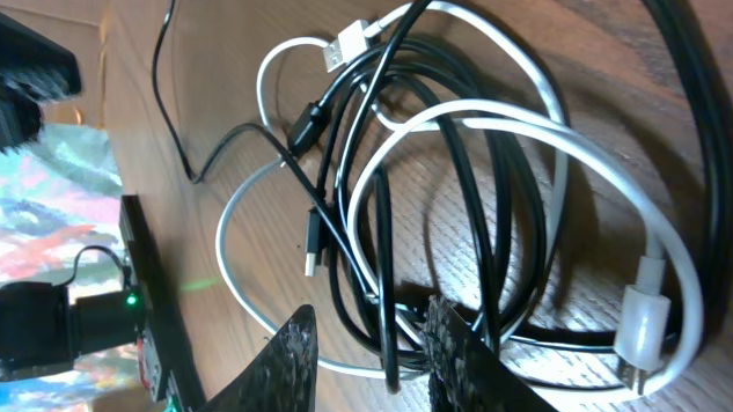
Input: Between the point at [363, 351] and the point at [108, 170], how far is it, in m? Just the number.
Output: 0.931
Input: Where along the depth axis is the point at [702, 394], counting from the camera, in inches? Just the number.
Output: 3.4
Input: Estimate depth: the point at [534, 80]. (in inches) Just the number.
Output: 4.2
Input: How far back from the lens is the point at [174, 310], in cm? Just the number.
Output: 41.8
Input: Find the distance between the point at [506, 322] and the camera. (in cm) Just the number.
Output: 11.3
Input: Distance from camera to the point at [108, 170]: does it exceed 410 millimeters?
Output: Yes.
